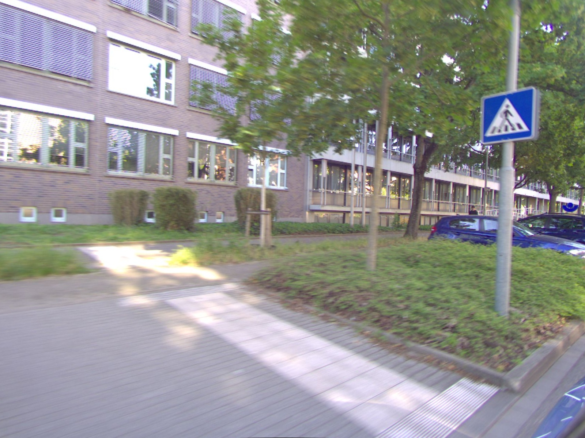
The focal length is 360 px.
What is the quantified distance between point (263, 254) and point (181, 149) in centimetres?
1050

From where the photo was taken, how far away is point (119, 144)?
52.4 ft

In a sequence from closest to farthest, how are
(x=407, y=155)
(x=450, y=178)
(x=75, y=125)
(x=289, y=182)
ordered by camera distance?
(x=75, y=125)
(x=289, y=182)
(x=407, y=155)
(x=450, y=178)

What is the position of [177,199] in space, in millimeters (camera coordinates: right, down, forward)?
(-3990, -657, 12513)

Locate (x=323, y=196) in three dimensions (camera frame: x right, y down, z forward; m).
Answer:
(1.98, -1.41, 23.42)

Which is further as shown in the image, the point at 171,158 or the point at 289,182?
the point at 289,182

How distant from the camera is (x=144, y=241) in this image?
1084 cm

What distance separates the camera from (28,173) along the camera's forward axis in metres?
13.7

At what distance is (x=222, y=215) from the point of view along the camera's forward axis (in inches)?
775

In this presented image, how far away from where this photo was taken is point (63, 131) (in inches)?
574

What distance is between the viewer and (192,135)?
18.0 meters

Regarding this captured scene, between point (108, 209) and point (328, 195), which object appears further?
point (328, 195)

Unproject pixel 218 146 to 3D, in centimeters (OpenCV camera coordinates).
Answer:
(-398, -377, 1948)

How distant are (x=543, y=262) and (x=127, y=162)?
15.8 meters

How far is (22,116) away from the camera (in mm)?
13490

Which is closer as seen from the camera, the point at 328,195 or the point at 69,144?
the point at 69,144

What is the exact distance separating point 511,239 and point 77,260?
1057 centimetres

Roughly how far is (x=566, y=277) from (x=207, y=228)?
36.5 ft

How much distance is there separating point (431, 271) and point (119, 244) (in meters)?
8.34

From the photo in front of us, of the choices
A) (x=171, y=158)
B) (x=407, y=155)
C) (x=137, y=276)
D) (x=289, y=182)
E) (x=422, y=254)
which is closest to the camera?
(x=137, y=276)

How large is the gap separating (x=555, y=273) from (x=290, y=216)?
57.0 feet

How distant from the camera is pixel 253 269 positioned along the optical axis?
23.6ft

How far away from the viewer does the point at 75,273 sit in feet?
20.8
